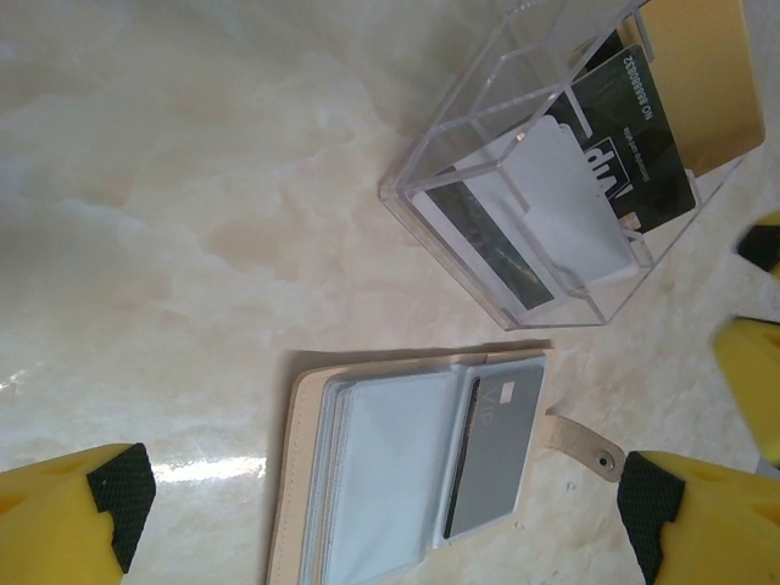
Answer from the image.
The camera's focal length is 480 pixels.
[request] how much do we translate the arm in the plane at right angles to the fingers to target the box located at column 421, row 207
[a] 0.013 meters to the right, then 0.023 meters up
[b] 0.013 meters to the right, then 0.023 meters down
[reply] a
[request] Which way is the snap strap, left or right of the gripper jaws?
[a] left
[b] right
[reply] b
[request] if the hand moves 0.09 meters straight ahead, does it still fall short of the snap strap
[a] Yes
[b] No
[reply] a
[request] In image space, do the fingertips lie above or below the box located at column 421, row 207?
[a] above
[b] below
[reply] b
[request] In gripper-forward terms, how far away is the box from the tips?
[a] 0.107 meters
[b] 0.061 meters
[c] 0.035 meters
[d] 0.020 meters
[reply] a
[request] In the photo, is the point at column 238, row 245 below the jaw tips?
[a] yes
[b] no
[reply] b
